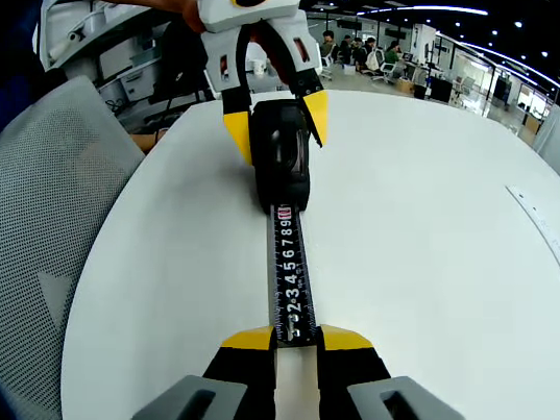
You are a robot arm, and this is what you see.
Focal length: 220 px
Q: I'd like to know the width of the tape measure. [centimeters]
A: 2.2 centimeters
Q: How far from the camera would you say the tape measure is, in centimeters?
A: 12.5 centimeters
